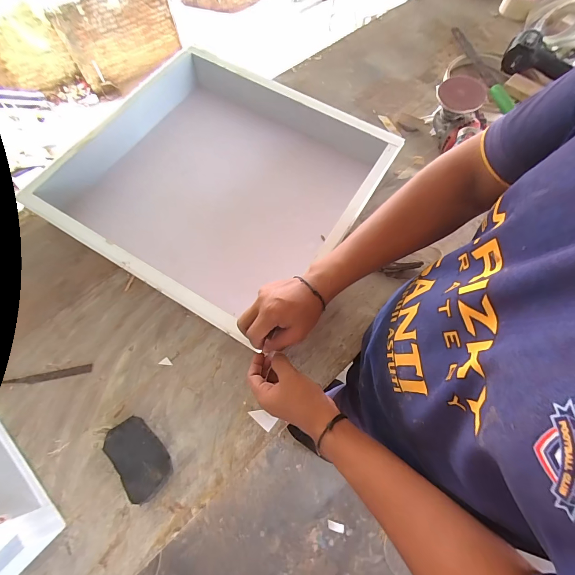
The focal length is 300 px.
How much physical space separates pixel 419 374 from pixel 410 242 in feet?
0.527

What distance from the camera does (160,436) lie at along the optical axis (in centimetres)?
44.7

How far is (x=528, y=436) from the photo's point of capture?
0.161m

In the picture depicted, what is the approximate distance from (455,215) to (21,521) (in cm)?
63.7

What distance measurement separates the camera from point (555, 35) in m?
0.725

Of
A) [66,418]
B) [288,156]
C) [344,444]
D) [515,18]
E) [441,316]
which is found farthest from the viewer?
[515,18]

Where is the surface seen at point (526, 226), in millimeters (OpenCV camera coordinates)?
(164, -42, 205)

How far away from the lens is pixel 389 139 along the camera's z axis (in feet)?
1.848

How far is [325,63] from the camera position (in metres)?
0.721

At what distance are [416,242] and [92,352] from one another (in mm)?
522

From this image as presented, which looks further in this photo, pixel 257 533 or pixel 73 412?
pixel 257 533

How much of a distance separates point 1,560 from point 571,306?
0.594 m

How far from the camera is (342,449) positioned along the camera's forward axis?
0.317m

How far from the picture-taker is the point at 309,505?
3.610 ft

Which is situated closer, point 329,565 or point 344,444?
point 344,444

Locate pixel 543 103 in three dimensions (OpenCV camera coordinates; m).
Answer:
(0.218, -0.157, 0.255)

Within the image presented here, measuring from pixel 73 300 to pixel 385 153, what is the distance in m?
0.616

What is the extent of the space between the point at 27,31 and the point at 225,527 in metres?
1.426

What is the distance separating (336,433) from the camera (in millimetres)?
325

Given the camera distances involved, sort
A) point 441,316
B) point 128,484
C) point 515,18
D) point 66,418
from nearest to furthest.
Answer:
point 441,316 < point 128,484 < point 66,418 < point 515,18

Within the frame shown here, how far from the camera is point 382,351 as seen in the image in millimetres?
355

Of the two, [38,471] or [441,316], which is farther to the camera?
[38,471]

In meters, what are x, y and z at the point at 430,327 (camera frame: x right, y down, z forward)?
(0.133, 0.037, 0.277)
